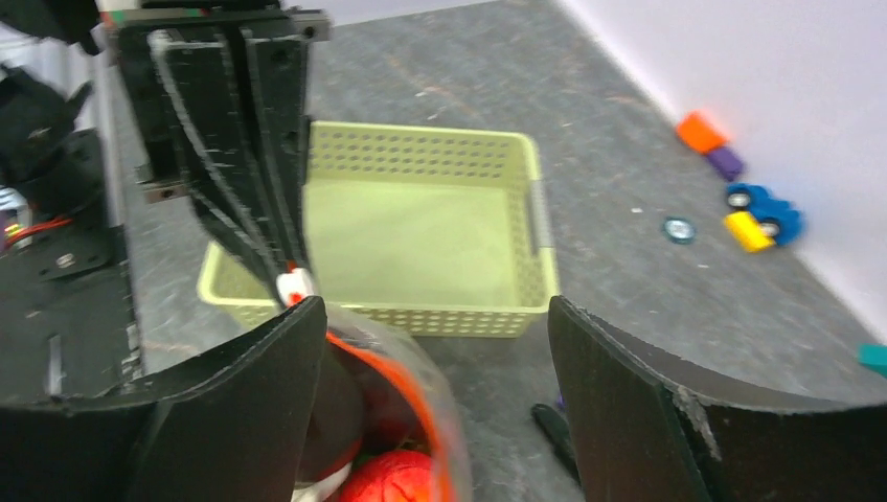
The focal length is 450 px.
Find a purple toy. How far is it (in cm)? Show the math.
Location: (728, 164)
Edges: (713, 150), (738, 175)
Size in pixels = √((738 - 713)² + (175 - 150)²) = 35 px
Actual size ≈ 4.6 cm
Distance = focal length × actual size / size in pixels = 450 × 4.6 / 35 = 59.1 cm
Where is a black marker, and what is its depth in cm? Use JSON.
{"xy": [549, 420], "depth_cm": 38.6}
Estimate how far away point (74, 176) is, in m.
0.448
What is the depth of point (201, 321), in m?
0.427
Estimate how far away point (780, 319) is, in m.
0.489
